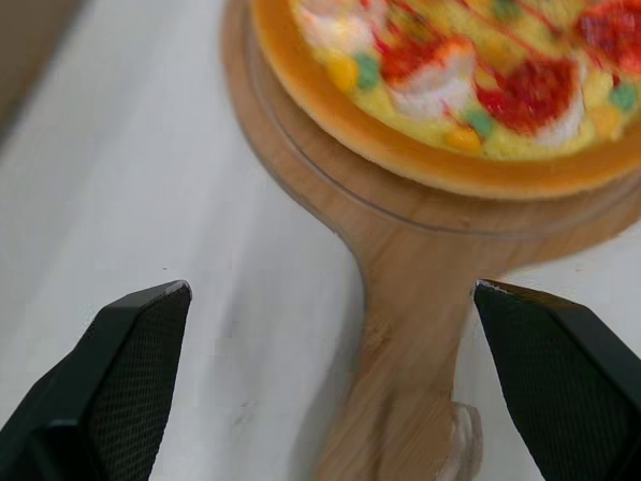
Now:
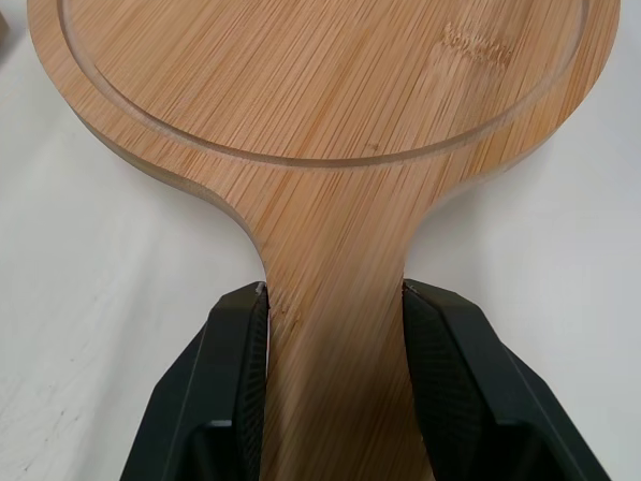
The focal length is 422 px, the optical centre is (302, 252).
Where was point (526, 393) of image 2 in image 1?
on the gripper
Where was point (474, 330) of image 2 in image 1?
on the gripper
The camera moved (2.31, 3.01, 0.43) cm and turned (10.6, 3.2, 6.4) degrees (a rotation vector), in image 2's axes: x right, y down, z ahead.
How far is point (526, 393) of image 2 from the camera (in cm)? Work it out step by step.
In image 1: it moves with the camera, so can't triangulate
Estimated depth ≈ 6.1 cm
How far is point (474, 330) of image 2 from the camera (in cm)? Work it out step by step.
In image 1: it moves with the camera, so can't triangulate
Estimated depth ≈ 7.0 cm
